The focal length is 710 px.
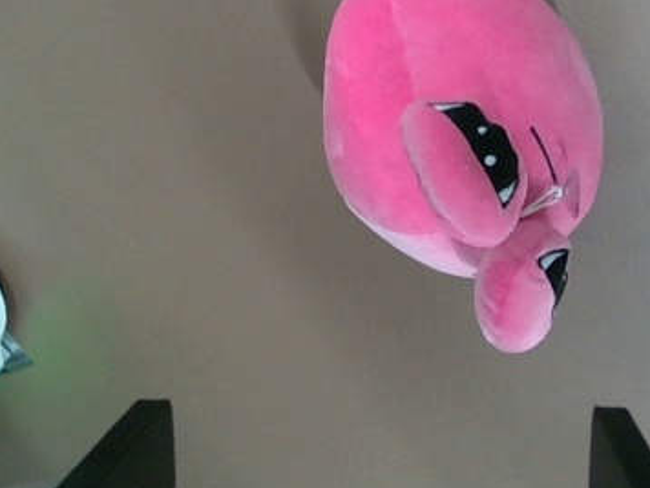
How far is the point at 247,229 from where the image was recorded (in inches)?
20.88

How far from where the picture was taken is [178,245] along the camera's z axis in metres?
0.556

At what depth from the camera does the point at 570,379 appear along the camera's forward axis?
0.534 metres

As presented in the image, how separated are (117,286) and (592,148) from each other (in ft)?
1.300

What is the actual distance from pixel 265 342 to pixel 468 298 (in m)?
0.172

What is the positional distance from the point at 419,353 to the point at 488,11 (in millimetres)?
309

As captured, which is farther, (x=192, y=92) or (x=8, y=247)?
(x=8, y=247)

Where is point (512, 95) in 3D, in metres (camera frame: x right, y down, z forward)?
(0.084, -0.066, 0.306)

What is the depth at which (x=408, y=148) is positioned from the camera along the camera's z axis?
0.903ft

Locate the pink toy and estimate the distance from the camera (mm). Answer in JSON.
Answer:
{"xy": [450, 127], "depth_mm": 273}

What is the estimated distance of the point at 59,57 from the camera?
0.489 metres

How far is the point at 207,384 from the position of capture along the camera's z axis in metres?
0.634

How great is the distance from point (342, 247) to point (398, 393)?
0.146m

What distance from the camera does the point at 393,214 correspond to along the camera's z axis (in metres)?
0.343

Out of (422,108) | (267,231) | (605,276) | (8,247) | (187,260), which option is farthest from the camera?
(8,247)

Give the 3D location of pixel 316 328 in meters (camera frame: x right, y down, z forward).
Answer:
(-0.005, 0.065, 0.567)

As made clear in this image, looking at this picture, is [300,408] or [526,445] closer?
[526,445]

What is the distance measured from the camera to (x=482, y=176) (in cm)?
27.1
